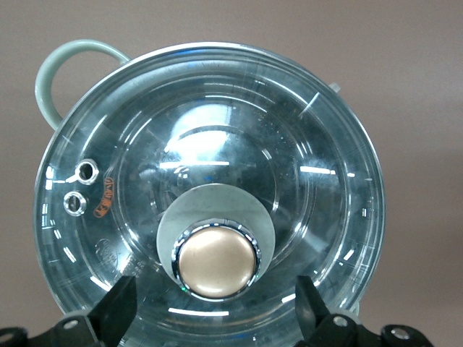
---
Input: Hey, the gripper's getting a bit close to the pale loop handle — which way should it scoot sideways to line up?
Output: left
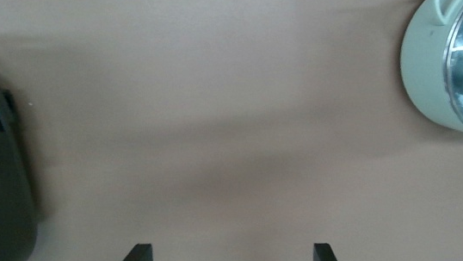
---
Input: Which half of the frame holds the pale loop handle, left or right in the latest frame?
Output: right
